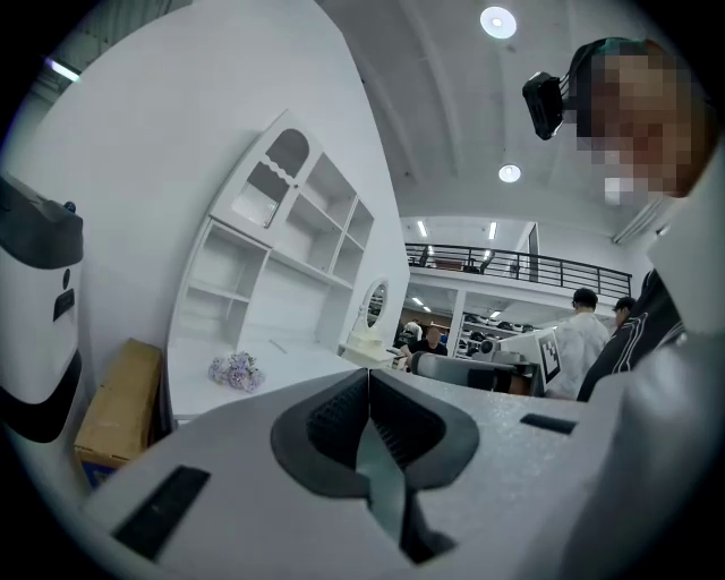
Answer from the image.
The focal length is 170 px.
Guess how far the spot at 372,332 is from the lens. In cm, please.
204.1 centimetres
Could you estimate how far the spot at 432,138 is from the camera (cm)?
333.8 centimetres
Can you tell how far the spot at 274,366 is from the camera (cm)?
68.2 centimetres
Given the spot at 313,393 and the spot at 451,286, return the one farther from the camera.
The spot at 451,286
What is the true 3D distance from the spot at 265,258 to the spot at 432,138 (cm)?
498.3 centimetres
